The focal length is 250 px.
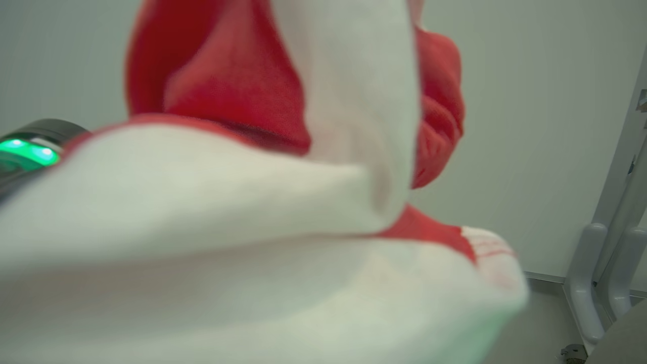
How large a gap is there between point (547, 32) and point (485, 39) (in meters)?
0.09

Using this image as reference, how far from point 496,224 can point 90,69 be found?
94.6cm

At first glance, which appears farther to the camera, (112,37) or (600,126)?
(112,37)

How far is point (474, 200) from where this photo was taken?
557 mm

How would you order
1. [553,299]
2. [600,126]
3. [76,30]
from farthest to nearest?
1. [553,299]
2. [76,30]
3. [600,126]

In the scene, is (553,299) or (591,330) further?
(553,299)

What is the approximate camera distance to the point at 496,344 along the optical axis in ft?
1.66

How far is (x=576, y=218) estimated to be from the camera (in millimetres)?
480

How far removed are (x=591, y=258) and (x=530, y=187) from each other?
0.640 ft

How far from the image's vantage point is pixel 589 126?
414mm

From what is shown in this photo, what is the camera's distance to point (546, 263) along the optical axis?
1.782 ft

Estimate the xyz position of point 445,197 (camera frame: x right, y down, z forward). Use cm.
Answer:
(28.8, 4.0, 58.6)

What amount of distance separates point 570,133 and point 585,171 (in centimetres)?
8.3

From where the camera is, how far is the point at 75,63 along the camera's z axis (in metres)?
0.49

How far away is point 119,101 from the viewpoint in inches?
20.26

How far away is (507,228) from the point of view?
550 millimetres

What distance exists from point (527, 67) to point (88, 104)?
861mm

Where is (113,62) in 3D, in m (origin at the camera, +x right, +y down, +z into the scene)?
(-0.443, -0.250, 0.500)

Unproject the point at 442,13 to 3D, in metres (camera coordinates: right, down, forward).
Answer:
(0.215, -0.305, 0.439)

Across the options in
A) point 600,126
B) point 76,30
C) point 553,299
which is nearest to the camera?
point 600,126

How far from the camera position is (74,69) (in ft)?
1.61

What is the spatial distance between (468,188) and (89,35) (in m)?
0.89
